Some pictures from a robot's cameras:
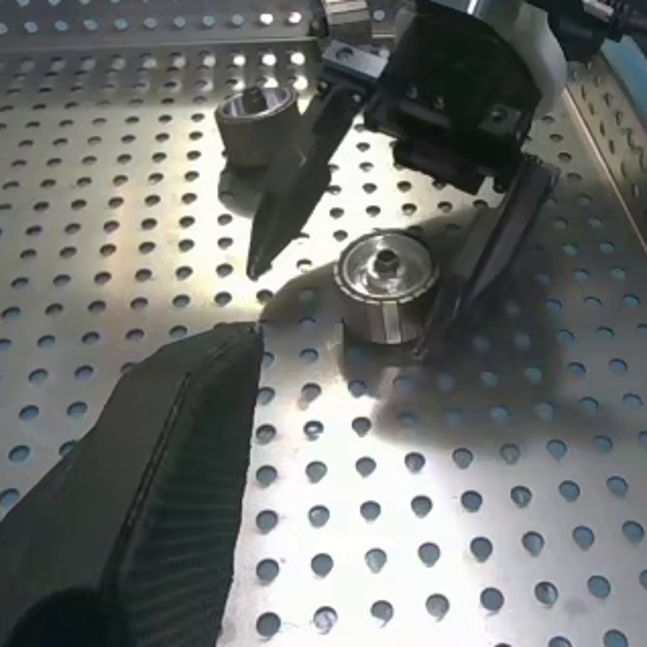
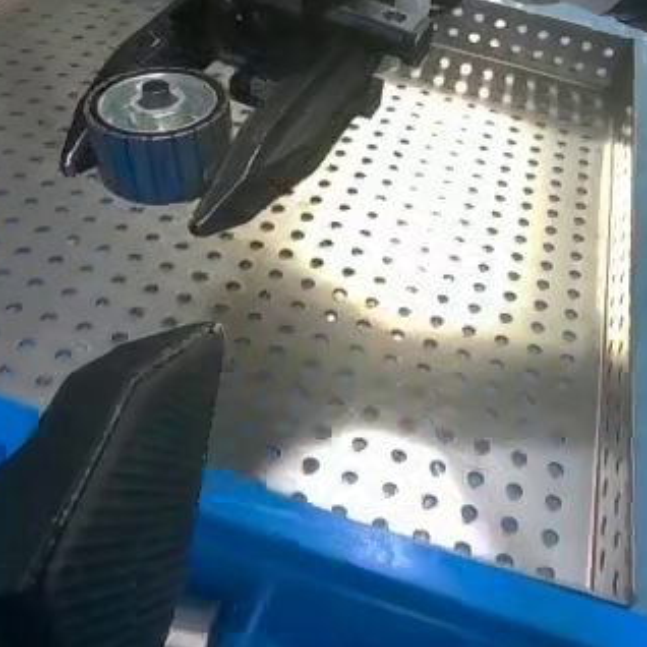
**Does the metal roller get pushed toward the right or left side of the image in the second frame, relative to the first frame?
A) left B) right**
A) left

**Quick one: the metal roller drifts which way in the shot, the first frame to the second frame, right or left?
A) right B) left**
B) left

